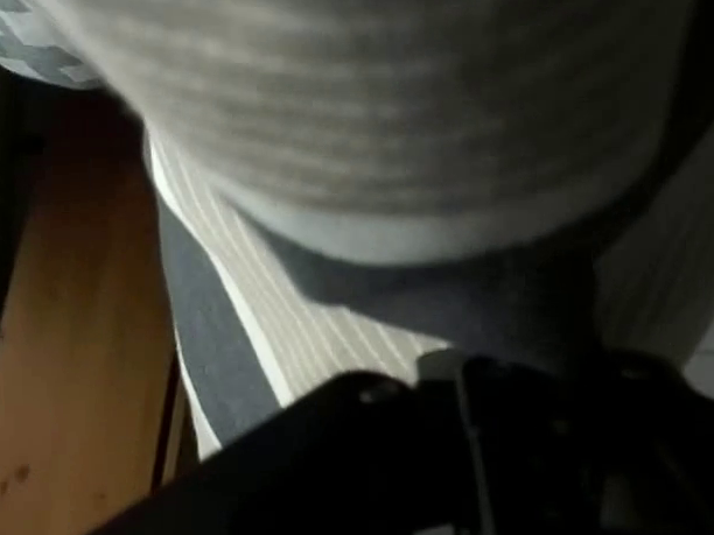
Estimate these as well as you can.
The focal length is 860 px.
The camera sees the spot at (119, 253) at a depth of 160.1cm.
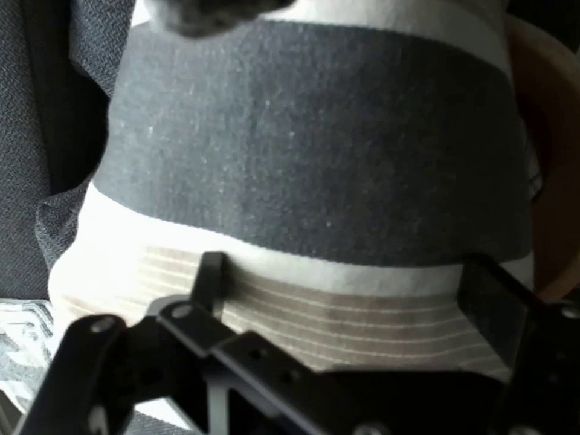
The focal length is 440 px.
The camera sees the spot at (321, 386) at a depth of 8.0cm.
